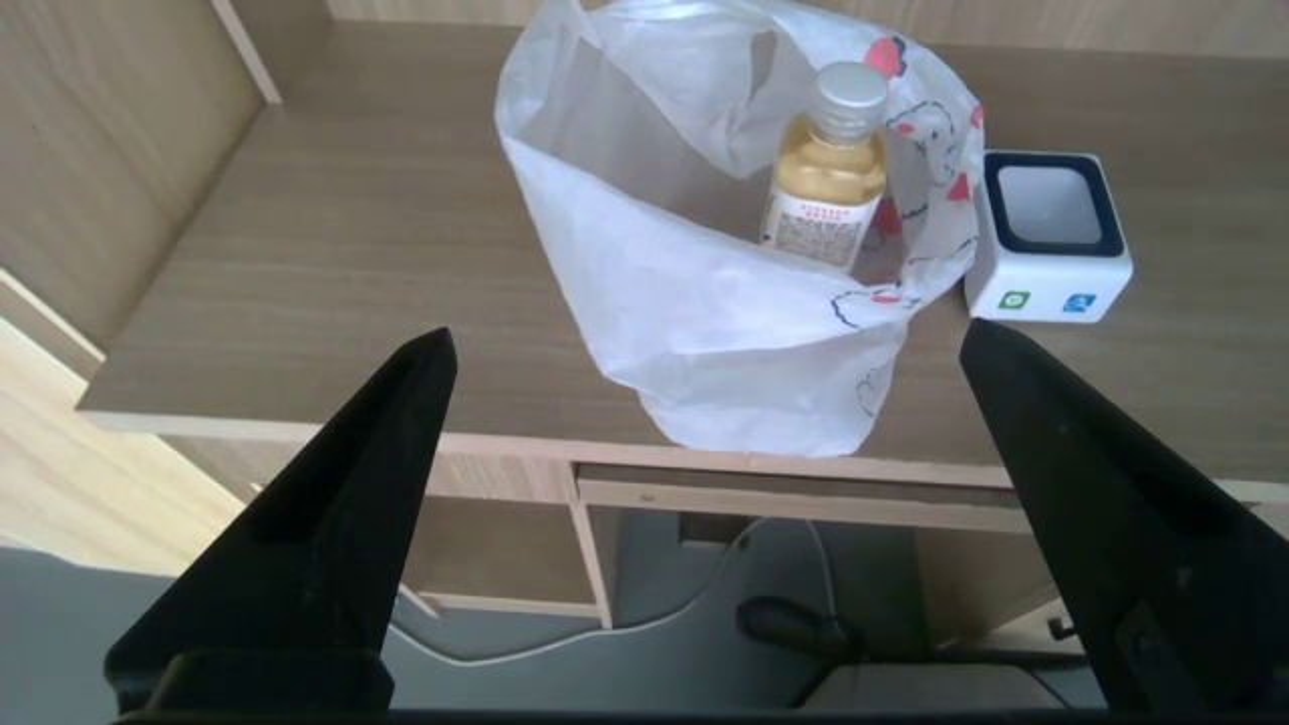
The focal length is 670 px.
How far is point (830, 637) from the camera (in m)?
1.018
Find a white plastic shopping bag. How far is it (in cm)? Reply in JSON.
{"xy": [665, 262], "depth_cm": 31.1}
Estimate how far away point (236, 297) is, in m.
0.485
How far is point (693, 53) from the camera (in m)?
0.465
